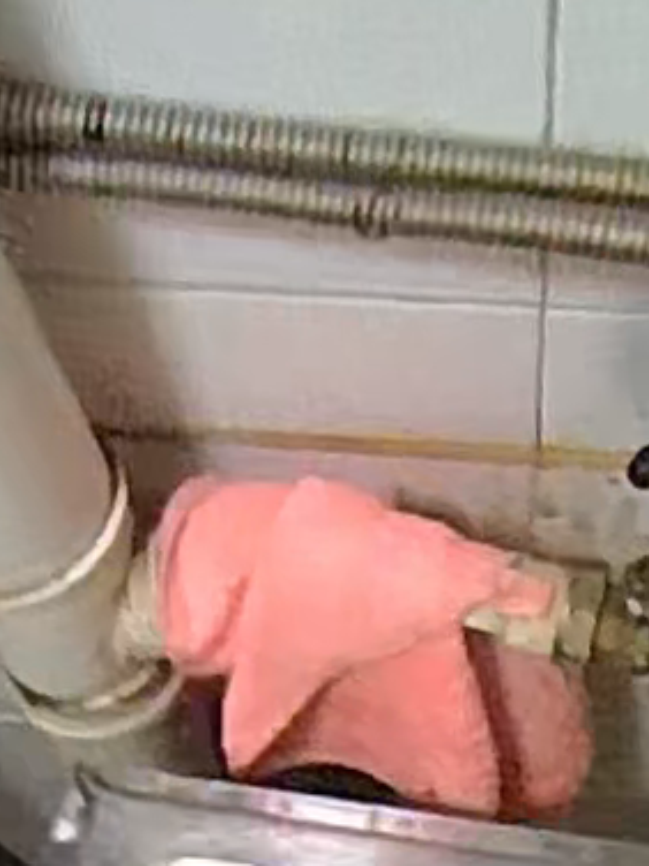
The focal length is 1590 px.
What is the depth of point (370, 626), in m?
0.59
